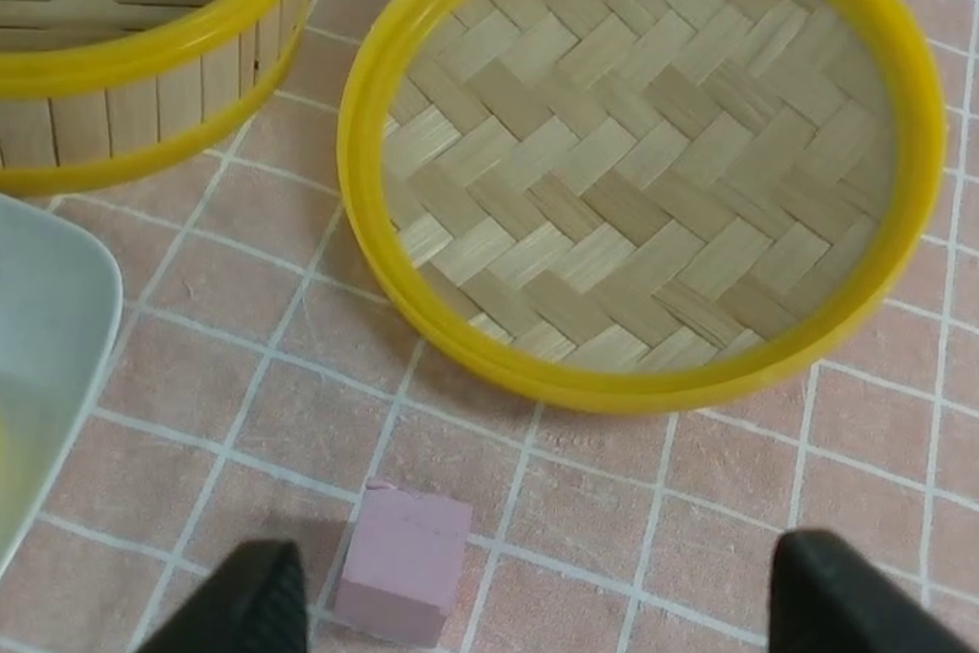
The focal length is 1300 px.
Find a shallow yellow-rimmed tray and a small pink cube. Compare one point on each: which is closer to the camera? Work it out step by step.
Shallow yellow-rimmed tray: at (643, 121), depth ≈ 52.3 cm
Small pink cube: at (400, 578), depth ≈ 39.0 cm
Comparison: 39.0 < 52.3
Answer: small pink cube
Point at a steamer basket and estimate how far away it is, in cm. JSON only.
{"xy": [28, 23], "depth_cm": 49.6}
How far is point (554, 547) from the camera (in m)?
0.441
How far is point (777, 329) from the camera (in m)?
0.464
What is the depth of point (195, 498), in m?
0.432
